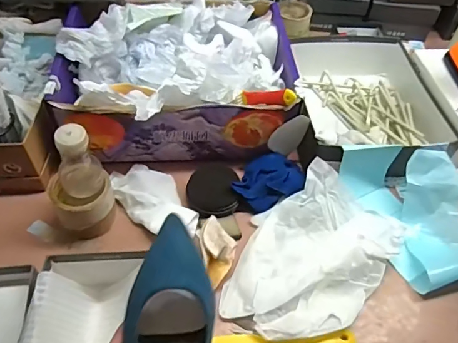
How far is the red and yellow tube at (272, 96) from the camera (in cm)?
66.0
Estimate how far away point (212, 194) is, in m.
0.67
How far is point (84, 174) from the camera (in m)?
0.56
